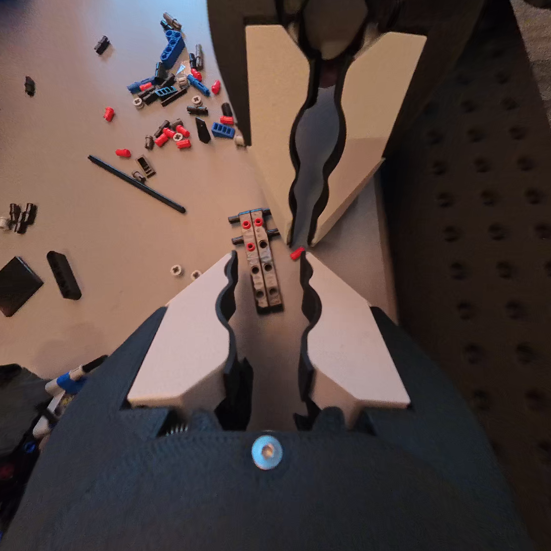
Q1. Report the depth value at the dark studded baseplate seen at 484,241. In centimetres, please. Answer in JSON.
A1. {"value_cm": 14.2}

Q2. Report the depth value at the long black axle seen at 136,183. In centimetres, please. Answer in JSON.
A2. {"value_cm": 18.4}

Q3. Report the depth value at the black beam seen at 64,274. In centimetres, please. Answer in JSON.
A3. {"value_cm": 16.6}

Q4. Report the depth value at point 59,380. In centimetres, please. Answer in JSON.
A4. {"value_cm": 14.4}

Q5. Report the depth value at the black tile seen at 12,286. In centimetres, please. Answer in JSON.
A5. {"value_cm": 17.1}

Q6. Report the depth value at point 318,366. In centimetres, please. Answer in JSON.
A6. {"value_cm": 7.0}

